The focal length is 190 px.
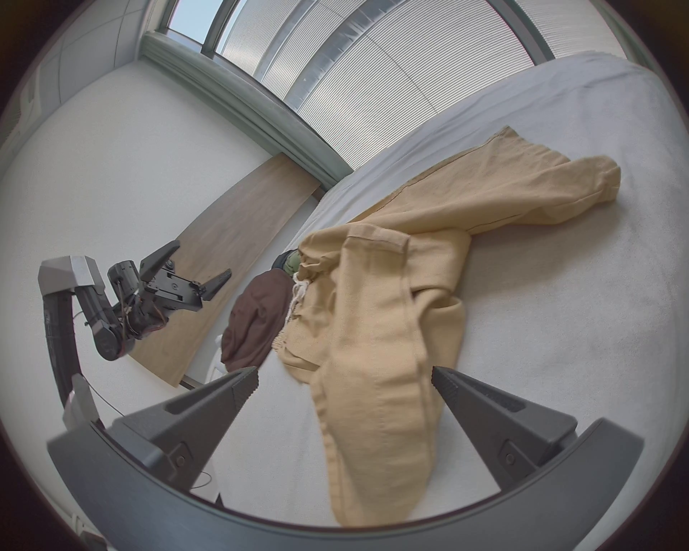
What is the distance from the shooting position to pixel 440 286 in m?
0.107

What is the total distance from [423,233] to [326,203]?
35.82 inches

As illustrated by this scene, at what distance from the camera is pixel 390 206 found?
0.315m

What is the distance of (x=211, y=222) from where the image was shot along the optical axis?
0.825 meters

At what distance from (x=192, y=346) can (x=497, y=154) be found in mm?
1104

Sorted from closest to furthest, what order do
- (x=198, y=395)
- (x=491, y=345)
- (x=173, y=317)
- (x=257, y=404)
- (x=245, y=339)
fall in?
(x=198, y=395) < (x=491, y=345) < (x=257, y=404) < (x=245, y=339) < (x=173, y=317)

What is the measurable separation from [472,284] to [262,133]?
4.977 feet

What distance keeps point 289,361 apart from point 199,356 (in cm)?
77.2

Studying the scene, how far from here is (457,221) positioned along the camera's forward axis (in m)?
0.127

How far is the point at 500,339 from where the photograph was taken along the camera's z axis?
0.091 metres

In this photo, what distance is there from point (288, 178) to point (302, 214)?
286 millimetres

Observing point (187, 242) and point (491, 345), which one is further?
point (187, 242)

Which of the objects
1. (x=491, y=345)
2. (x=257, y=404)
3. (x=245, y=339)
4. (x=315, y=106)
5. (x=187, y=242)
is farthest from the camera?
(x=315, y=106)

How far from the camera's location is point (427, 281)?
0.110m

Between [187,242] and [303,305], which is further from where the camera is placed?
[187,242]

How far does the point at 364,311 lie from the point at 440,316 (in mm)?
48

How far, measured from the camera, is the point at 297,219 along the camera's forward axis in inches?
44.76

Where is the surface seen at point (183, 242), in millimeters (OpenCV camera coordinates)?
(-781, -164, 726)

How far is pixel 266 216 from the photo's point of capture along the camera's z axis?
101.3cm

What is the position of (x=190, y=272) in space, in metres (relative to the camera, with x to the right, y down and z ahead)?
(-0.718, -0.015, 0.719)

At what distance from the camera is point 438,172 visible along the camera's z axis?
251 millimetres

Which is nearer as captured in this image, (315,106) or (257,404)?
(257,404)

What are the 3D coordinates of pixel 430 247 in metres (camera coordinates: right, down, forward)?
(0.065, -0.021, 0.132)
